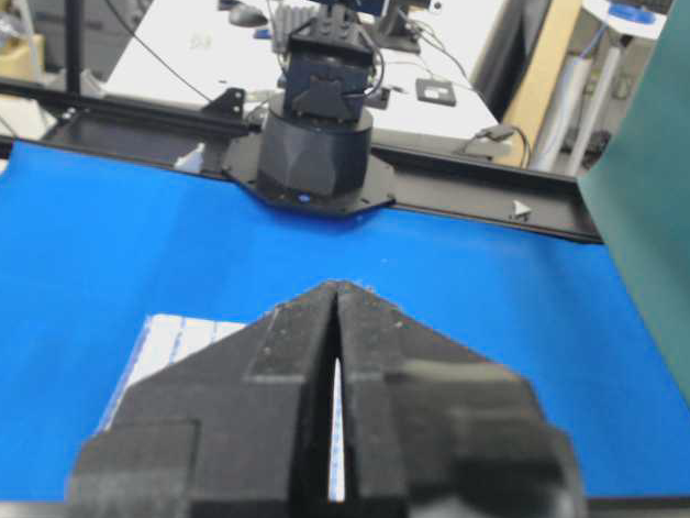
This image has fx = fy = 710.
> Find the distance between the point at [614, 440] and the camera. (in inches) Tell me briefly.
The camera sees the point at [614, 440] at a depth of 22.1 inches.
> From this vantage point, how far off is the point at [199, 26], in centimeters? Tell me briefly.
Seen from the camera, the point at [199, 26] lies at a depth of 141.6 centimeters.
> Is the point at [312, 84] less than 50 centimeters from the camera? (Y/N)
N
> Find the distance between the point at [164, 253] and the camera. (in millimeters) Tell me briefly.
From the viewpoint of this photo, the point at [164, 253] is 681 millimeters away.
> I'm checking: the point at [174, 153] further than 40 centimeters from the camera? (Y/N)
Y
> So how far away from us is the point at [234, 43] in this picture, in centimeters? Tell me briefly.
Measured from the camera, the point at [234, 43] is 135.7 centimeters away.
